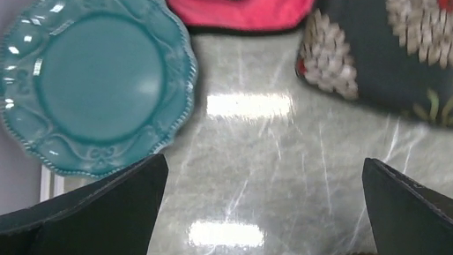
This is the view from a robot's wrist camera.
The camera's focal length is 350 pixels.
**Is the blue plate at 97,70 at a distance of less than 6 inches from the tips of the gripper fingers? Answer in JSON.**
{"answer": false}

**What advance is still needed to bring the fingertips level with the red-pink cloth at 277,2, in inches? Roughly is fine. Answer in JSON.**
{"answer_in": 10}

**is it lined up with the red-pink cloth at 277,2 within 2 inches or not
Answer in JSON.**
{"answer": false}

